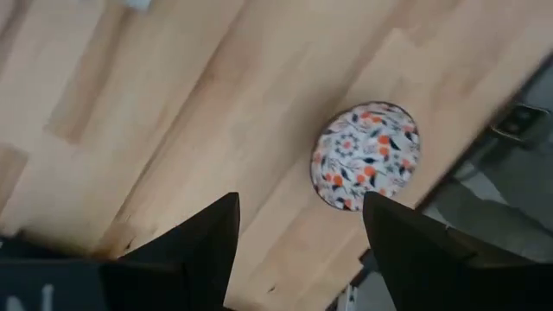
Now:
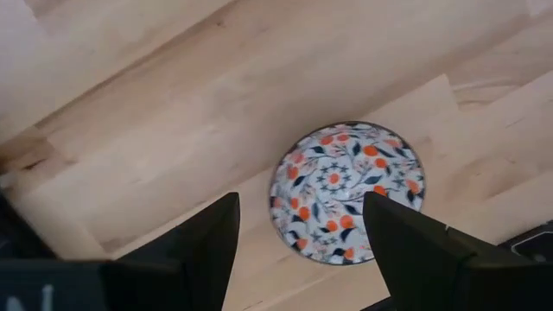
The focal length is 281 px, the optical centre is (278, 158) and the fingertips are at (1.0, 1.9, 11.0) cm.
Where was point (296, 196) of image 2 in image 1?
[327, 171]
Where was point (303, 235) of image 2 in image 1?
[346, 196]
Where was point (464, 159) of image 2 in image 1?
[435, 79]
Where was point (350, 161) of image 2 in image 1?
[353, 129]
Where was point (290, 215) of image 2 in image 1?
[330, 188]
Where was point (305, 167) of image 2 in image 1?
[324, 148]
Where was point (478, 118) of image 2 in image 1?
[433, 46]
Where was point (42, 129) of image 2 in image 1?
[121, 218]
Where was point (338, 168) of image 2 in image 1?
[346, 136]
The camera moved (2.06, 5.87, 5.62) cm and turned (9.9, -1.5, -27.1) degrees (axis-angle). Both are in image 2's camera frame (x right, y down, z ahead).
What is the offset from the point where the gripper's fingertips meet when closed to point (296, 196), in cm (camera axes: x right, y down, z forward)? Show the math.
Match in image 1: (327, 171)
Lens distortion: small
Without the rotation = (327, 171) rotated by (-9.9, 1.5, 27.1) degrees = (313, 243)
Disparity in y = 243 − 196 = 47 px
Pixels from centre = 243 − 158 = 85 px
Depth = (focal length × move down − pixels from centre × move ahead) / disparity = (281 × 5.87 − 85 × 5.62) / 47 = (1649.47 − 477.7) / 47 = 1171.77 / 47 = 24.9 cm
Right of the camera = (x − centre x) × depth / focal length = (296 − 278) × 24.9 / 281 = 1.6 cm
Down from the camera = (y − centre y) × depth / focal length = (196 − 158) × 24.9 / 281 = 3.4 cm
From the fingertips = (right, down, depth) − fingertips = (1.6, 3.4, 24.9) − (1.0, 1.9, 11.0) = (0.6, 1.5, 13.9) cm
Would closing now pinch that exact spot? no
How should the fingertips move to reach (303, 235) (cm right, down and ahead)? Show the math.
Match in image 1: (346, 196)
Lens distortion: small
Without the rotation = (346, 196) rotated by (-9.9, 1.5, 27.1) degrees = (319, 276)
Disparity in y = 276 − 235 = 41 px
Pixels from centre = 276 − 158 = 118 px
Depth = (focal length × move down − pixels from centre × move ahead) / disparity = (281 × 5.87 − 118 × 5.62) / 41 = (1649.47 − 663.16) / 41 = 986.31 / 41 = 24.1 cm
Right of the camera = (x − centre x) × depth / focal length = (303 − 278) × 24.1 / 281 = 2.1 cm
Down from the camera = (y − centre y) × depth / focal length = (235 − 158) × 24.1 / 281 = 6.6 cm
From the fingertips = (right, down, depth) − fingertips = (2.1, 6.6, 24.1) − (1.0, 1.9, 11.0) = (1.1, 4.7, 13.1) cm
Would closing now pinch that exact spot? no
